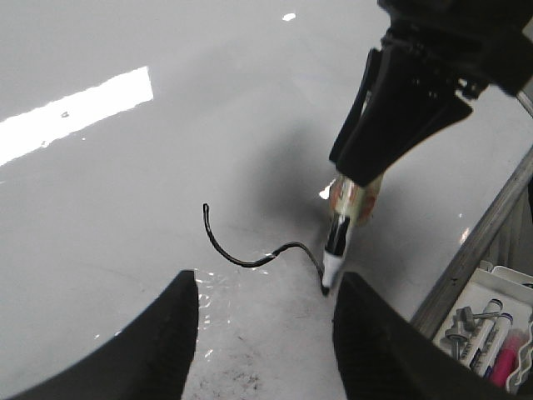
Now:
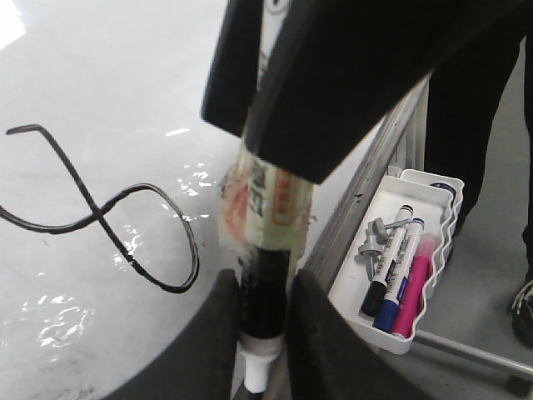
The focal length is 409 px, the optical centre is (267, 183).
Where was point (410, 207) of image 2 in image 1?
[500, 302]
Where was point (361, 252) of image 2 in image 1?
[448, 336]
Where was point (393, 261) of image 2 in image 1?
[479, 349]
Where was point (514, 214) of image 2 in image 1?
out of view
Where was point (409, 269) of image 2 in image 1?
[494, 360]
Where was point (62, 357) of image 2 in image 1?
[241, 351]
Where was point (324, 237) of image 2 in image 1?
[422, 308]
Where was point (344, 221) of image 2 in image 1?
[440, 298]
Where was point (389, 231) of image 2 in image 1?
[477, 320]
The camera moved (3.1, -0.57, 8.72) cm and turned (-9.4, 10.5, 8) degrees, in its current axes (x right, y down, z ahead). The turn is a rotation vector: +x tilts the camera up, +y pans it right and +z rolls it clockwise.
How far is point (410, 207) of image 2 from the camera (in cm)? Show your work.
Same point in image 1: (500, 302)
Lens distortion: small
Corrected for the turn = (500, 302) rotated by (9.4, -10.5, -8) degrees = (413, 201)
Disparity in y = 201 − 207 = -6 px, too small to triangulate
Depth by eye ≈ 48.3 cm
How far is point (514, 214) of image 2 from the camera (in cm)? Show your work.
Same point in image 1: out of view, so can't triangulate
Depth by eye ≈ 123.7 cm
